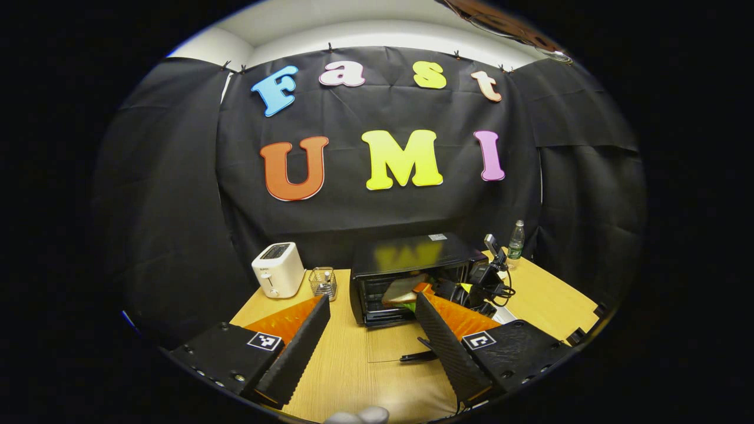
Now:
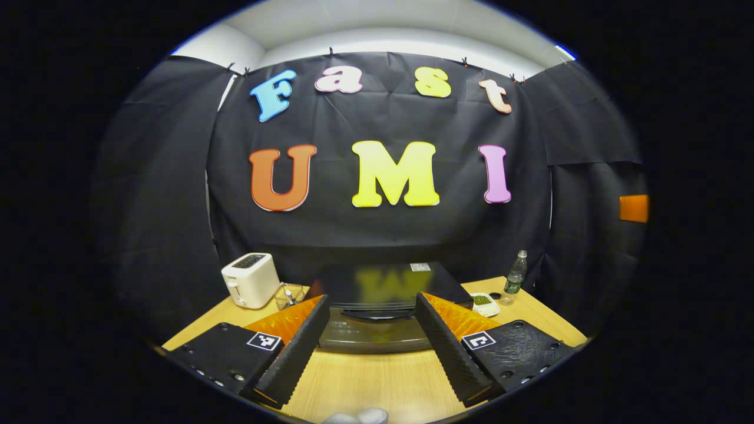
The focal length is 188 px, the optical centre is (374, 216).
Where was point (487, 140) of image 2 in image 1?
[481, 126]
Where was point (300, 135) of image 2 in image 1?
[309, 127]
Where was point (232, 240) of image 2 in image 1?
[249, 234]
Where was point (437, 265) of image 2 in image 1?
[450, 235]
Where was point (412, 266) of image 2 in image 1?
[430, 236]
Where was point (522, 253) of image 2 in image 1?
[519, 222]
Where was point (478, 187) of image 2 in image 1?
[475, 167]
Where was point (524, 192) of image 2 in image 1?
[516, 170]
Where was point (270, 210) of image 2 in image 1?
[287, 200]
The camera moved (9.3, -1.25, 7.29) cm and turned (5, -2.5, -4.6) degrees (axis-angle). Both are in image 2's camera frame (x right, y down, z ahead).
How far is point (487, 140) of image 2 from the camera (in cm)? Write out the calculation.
Match in image 1: (481, 126)
Lens distortion: too large to triangulate
Depth ≈ 66.3 cm
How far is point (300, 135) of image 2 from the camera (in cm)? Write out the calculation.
Match in image 1: (309, 127)
Lens distortion: too large to triangulate
Depth ≈ 66.1 cm
